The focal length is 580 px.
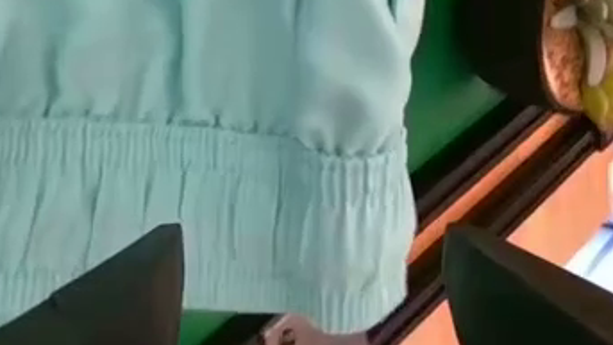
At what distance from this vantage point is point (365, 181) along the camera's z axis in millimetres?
206

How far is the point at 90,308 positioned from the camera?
0.068 m

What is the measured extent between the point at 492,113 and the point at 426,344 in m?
0.141

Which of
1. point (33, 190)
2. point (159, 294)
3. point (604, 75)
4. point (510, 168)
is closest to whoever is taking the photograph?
point (159, 294)

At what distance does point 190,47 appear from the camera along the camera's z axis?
202mm

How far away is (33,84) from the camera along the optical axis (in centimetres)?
17.6

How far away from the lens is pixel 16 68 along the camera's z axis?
171 millimetres

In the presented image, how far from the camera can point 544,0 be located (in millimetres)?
257

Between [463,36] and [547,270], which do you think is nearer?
[547,270]

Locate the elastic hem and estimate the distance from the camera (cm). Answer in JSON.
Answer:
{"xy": [16, 199], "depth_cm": 17.8}

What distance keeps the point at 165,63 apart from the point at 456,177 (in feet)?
0.638

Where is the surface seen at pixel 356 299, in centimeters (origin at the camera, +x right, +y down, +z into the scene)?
(1.7, 4.5, 21.1)

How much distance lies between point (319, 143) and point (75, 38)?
89mm

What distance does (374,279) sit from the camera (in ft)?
0.700

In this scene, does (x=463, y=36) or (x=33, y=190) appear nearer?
(x=33, y=190)

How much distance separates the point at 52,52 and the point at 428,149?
0.210 m

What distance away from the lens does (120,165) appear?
0.197 m

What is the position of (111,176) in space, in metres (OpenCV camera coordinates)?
(-0.067, 0.001, 0.195)
